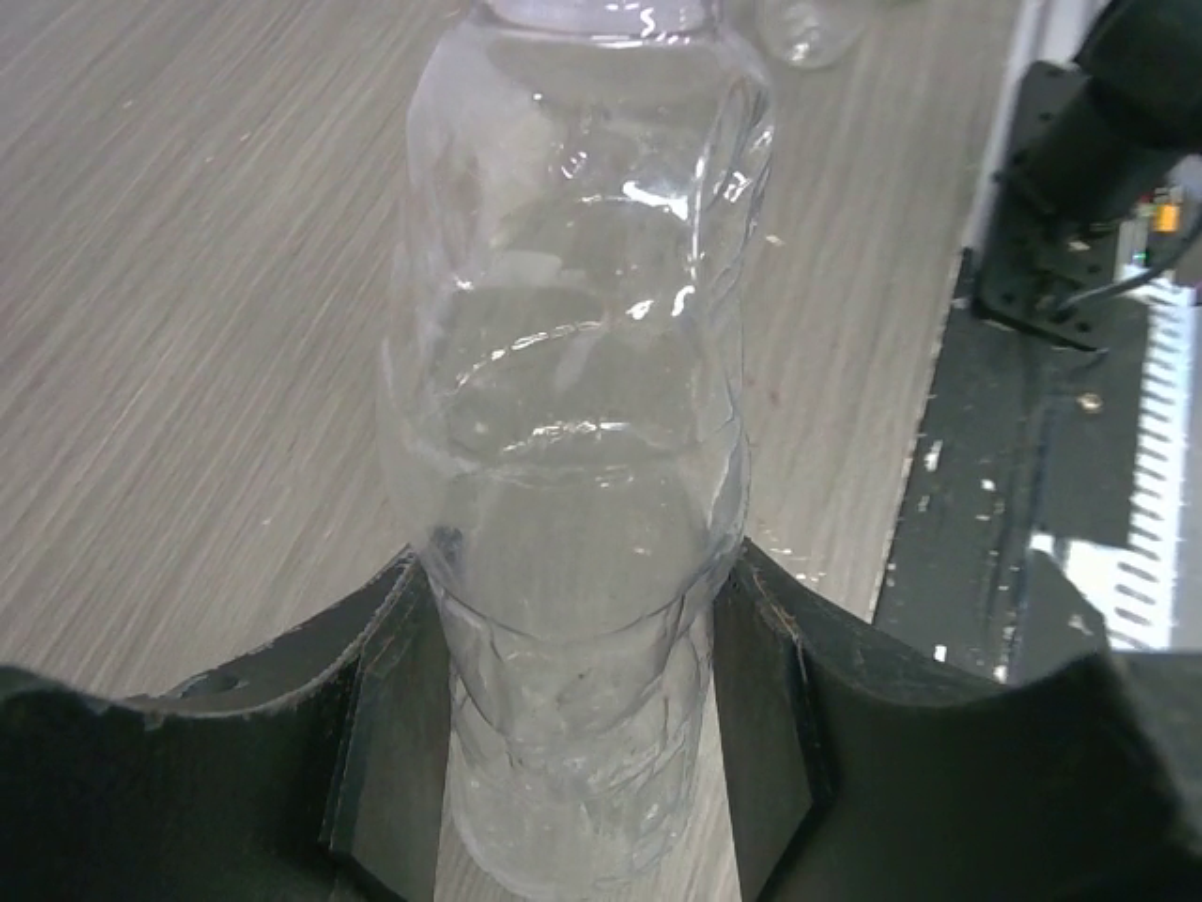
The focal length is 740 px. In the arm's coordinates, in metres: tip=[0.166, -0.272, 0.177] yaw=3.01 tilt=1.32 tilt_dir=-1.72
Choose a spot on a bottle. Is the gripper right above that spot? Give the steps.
Bottle: at (802, 32)
Where the gripper would land: (561, 670)
Offset right in the picture ≈ 0.134 m
Offset up in the picture ≈ 0.366 m
Picture right, in the arm's axes = (cos(yaw), sin(yaw)) = (cos(3.01), sin(3.01)) = (-0.991, 0.131)
Picture up, in the arm's axes = (-sin(yaw), cos(yaw)) = (-0.131, -0.991)
Move = offset right × picture right + offset up × picture up = 0.134 × (-0.991, 0.131) + 0.366 × (-0.131, -0.991) = (-0.181, -0.345) m
Target = tip + move = (0.166, -0.272) + (-0.181, -0.345) = (-0.015, -0.617) m
Distance to move = √((-0.181)² + (-0.345)²) = 0.390 m
Lined up (within 0.02 m)? 0.390 ≥ 0.02, so no
